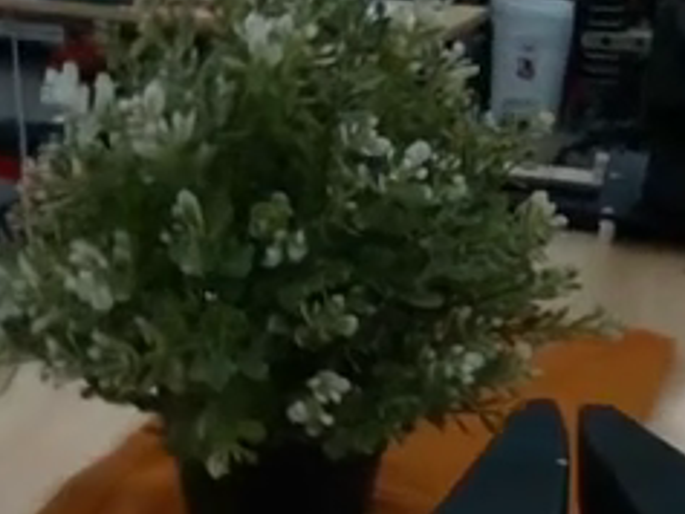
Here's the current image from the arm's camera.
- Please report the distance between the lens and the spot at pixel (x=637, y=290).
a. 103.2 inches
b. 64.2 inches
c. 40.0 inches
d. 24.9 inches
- d
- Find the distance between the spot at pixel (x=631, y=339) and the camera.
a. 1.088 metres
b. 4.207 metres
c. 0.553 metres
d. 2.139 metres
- c
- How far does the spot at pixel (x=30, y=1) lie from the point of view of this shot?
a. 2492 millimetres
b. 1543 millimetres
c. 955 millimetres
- a
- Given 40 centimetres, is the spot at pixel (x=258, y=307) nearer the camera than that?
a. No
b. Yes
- b
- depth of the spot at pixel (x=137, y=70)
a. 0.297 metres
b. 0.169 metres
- a
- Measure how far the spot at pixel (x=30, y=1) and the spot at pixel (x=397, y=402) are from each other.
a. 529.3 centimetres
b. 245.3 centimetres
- b
